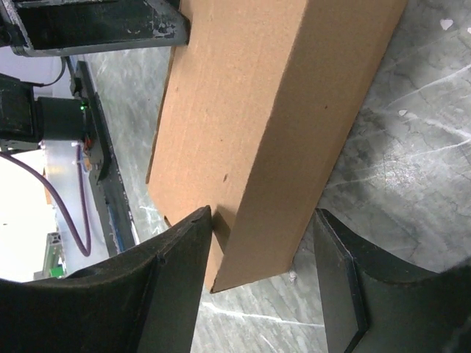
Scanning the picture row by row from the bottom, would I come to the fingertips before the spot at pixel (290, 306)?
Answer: No.
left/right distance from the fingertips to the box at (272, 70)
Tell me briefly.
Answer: 0.2 in to the right, approximately.
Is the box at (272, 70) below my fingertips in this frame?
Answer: No.
